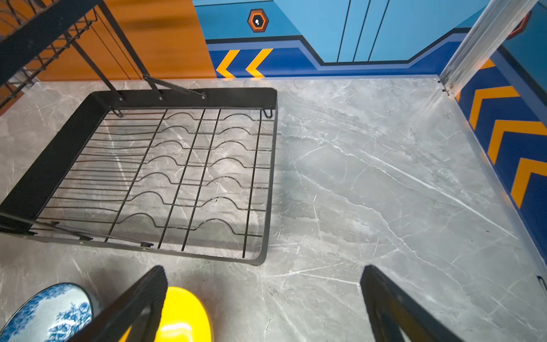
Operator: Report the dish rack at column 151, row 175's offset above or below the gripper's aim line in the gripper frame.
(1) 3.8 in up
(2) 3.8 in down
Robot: 2
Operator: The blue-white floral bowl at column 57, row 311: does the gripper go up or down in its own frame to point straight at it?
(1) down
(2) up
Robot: 1
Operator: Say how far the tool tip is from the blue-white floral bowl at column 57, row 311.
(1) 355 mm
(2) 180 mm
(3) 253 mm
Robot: 1
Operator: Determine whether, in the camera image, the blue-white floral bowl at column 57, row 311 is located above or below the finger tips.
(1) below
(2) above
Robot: 1
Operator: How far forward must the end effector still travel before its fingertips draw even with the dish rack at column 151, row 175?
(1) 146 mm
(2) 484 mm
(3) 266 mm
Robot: 3
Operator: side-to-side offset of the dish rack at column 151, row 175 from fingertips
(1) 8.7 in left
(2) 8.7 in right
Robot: 1
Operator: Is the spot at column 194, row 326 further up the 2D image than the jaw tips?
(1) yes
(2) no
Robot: 2
